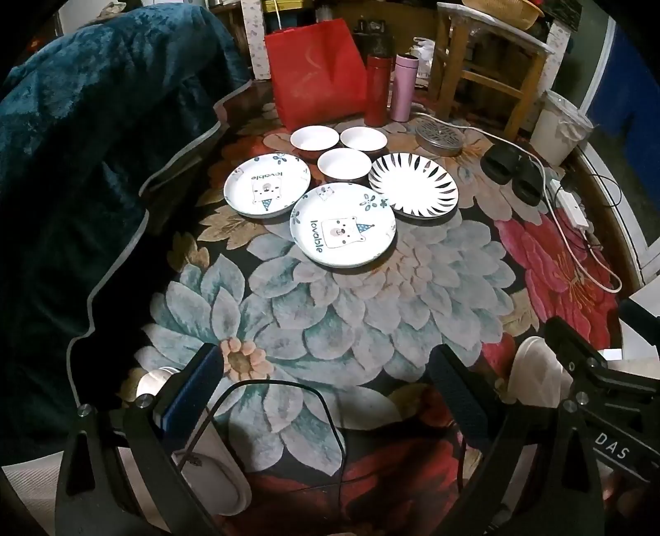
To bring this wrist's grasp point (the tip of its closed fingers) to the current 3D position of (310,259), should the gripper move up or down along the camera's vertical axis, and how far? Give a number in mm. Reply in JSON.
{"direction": "up", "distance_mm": 61}

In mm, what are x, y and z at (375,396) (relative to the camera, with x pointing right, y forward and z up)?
(68, 337, -177)

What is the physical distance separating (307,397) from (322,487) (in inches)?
5.78

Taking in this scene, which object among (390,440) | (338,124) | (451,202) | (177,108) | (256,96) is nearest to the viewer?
(390,440)

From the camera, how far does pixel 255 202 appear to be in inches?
19.46

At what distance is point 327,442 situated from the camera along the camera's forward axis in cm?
30.6

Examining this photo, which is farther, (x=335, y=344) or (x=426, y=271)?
(x=426, y=271)

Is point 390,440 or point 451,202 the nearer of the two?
point 390,440

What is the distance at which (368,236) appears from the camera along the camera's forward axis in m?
0.452

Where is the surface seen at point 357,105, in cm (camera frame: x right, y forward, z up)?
(7.9, 60.3, 48.1)

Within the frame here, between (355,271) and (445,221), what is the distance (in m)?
0.227

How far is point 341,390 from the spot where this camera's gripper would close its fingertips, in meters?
0.251

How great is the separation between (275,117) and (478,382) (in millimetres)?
839

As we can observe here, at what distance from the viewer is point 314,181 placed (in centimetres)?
52.8

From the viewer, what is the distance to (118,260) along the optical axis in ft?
0.996

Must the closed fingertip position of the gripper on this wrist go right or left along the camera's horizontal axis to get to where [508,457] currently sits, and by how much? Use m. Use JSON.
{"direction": "right", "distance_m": 0.049}

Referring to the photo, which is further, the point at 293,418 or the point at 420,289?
the point at 420,289

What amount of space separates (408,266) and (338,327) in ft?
0.537

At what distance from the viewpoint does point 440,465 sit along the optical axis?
0.909 ft

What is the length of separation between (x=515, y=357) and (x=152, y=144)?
758 millimetres

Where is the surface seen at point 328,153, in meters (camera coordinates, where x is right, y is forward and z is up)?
(-0.002, 0.508, 0.264)

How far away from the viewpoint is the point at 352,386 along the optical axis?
34.5 cm

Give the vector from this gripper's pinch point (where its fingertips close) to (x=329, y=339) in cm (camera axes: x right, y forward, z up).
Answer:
(0.1, 24.7, -6.4)

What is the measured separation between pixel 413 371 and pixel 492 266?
26.5cm

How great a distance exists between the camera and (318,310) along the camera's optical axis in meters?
0.400

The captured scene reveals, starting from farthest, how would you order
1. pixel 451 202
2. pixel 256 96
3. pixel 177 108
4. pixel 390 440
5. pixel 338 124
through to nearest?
pixel 256 96 > pixel 338 124 > pixel 451 202 > pixel 177 108 > pixel 390 440

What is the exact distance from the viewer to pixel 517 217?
48.8cm
